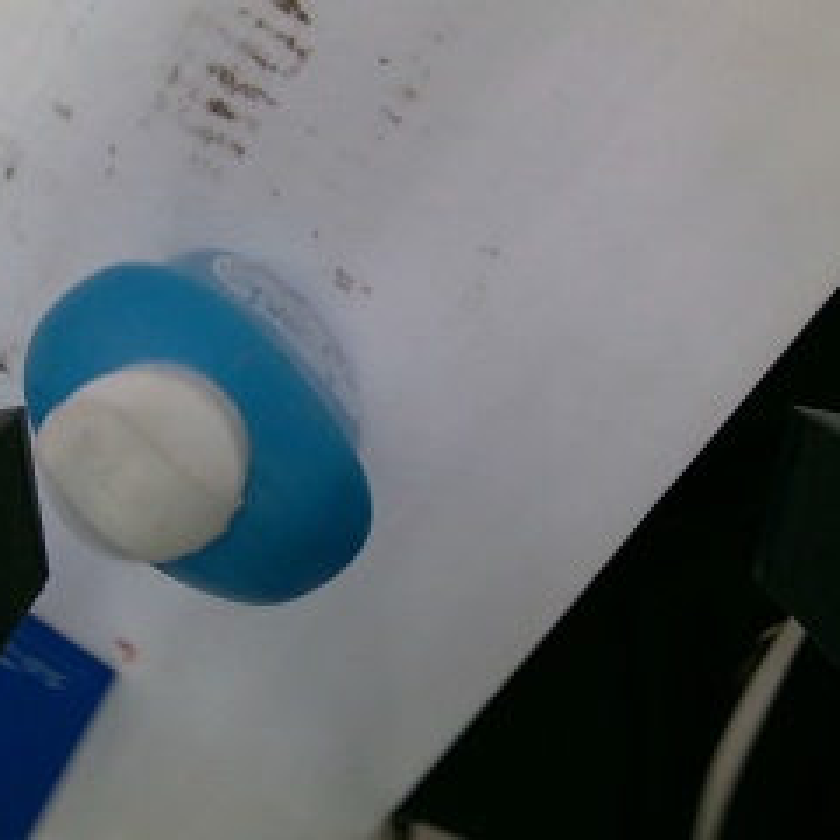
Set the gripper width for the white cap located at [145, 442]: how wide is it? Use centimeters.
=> 3.2 centimeters
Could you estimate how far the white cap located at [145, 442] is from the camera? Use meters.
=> 0.116 meters
